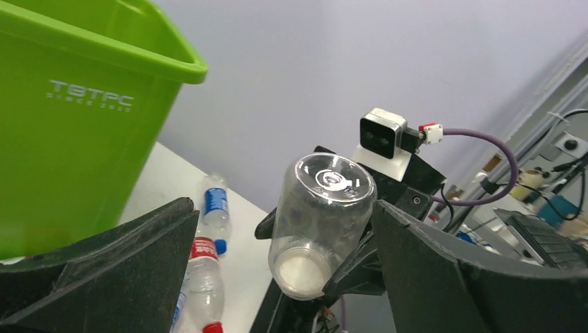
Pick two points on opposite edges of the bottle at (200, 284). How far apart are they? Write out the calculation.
True size ≈ 6.0 cm
Edges: (188, 284), (222, 284)
Size in the image = 222 - 188 = 34 px
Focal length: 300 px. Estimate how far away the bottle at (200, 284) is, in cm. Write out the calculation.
Depth = focal length * true size / size in the image = 300 * 6.0 / 34 = 52.9 cm
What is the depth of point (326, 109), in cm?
79.6
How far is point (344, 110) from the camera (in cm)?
79.1
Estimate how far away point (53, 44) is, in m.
0.255
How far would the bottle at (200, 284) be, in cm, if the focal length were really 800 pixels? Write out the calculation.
Depth = focal length * true size / size in the image = 800 * 6.0 / 34 = 141.2 cm
